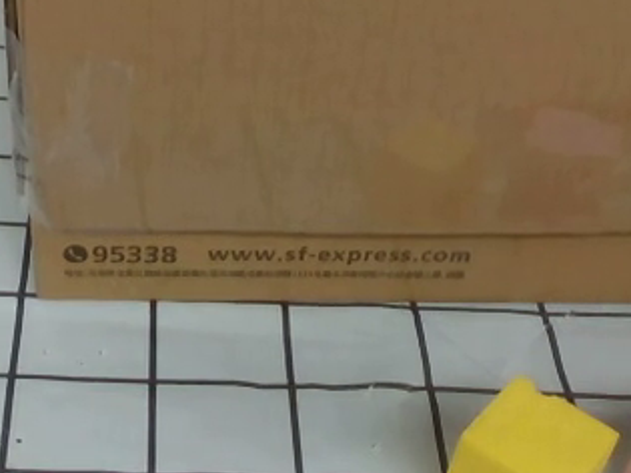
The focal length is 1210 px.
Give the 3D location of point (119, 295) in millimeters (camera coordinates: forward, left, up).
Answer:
(448, 73, -22)

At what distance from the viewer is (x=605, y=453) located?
37.7 cm

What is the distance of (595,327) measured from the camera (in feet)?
1.56

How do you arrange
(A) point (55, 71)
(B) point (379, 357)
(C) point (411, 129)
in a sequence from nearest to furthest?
1. (A) point (55, 71)
2. (C) point (411, 129)
3. (B) point (379, 357)

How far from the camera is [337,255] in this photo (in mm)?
444

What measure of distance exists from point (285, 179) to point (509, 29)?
8.6cm

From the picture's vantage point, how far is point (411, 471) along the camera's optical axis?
1.343 feet

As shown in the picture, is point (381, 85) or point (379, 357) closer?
point (381, 85)

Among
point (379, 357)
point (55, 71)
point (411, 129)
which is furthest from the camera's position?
point (379, 357)

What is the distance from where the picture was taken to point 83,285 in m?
0.44

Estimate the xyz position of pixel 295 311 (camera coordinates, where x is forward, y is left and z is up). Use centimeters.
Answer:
(46.0, 0.7, -2.8)

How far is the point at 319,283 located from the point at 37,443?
0.12 metres

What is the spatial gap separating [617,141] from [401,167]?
0.232 ft

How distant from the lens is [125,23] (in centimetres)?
36.1

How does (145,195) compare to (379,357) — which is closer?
(145,195)

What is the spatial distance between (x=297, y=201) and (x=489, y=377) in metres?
0.10

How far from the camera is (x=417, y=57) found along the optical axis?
0.38 meters

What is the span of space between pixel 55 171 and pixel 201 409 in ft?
0.32

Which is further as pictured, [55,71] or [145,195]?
[145,195]

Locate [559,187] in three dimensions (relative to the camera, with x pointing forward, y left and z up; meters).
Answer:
(0.432, -0.083, 0.016)

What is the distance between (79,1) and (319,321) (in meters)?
0.16

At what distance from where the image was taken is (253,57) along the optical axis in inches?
14.77

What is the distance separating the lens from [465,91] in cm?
39.5
